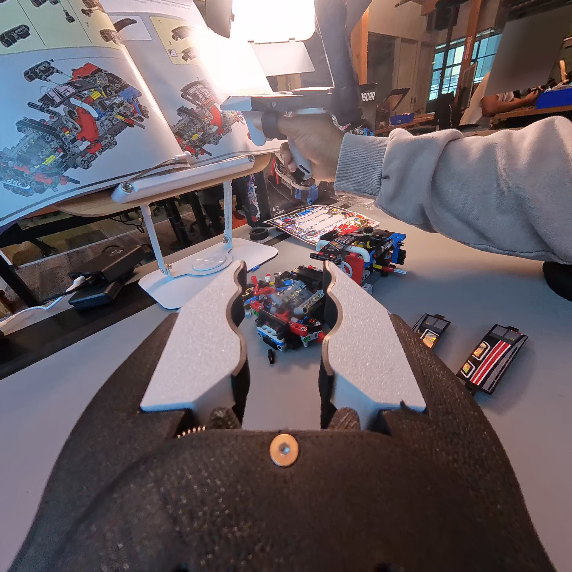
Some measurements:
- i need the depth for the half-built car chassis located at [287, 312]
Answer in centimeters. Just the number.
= 26.4
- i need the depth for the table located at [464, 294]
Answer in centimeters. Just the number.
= 28.9
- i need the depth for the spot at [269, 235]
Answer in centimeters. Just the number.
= 54.8
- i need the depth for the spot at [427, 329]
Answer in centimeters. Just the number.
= 23.2
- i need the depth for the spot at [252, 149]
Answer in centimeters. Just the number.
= 39.6
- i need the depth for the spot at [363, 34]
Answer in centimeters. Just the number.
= 321.8
